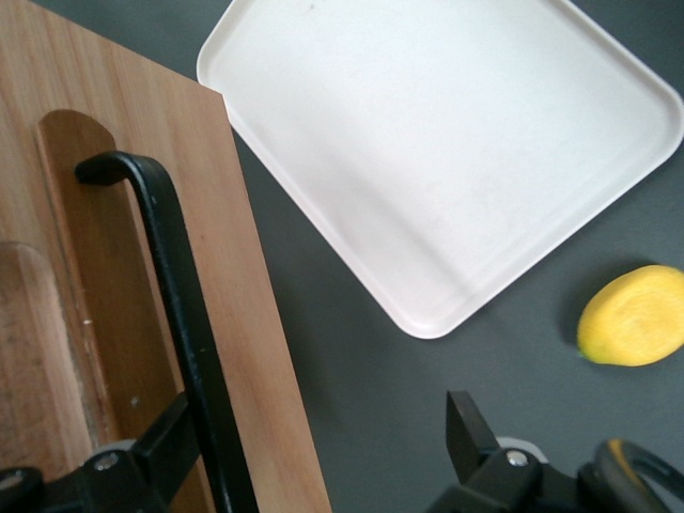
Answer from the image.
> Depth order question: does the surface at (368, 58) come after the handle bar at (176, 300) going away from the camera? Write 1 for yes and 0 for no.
1
